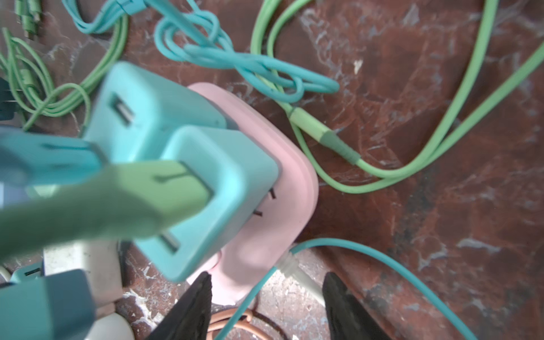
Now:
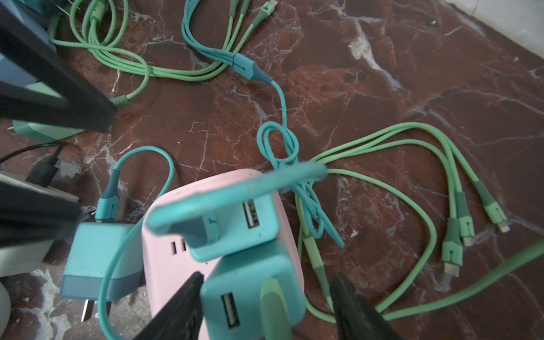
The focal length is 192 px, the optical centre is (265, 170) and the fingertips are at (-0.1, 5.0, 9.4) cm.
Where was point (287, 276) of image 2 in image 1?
[191, 145]
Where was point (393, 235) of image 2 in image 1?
[418, 18]
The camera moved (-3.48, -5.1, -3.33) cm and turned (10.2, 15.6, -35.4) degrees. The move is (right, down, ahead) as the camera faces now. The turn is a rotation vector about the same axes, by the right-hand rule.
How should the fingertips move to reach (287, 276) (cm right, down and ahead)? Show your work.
In image 1: (191, 145)
Lens distortion: small
Corrected for the turn = (191, 145) rotated by (-10.2, -15.6, 35.4) degrees = (152, 117)
Parallax in y = 117 - 276 = -159 px
Pixels from centre = 117 - 170 = -53 px
Depth = (focal length * move down - pixels from centre * move ahead) / parallax = (192 * (-5.1) - (-53) * (-3.33)) / (-159) = (-979.2 - 176.49) / (-159) = -1155.69 / (-159) = 7.3 cm
Right of the camera: about 0.9 cm
Down from the camera: about 3.8 cm
Offset = (right, down, depth) - fingertips = (0.9, 3.8, 7.3) - (-0.1, 5.0, 9.4) = (1.0, -1.2, -2.1) cm
Would closing now pinch that exact spot? no
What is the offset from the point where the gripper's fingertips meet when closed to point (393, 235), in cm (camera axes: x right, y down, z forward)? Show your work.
In image 1: (418, 18)
Lens distortion: small, but non-square pixels can throw off triangulation
Estimated depth: about 15.2 cm
Right of the camera: about 10.2 cm
Down from the camera: about 4.8 cm
Offset = (right, down, depth) - fingertips = (10.2, 4.8, 15.2) - (-0.1, 5.0, 9.4) = (10.3, -0.2, 5.8) cm
Would closing now pinch that exact spot? no
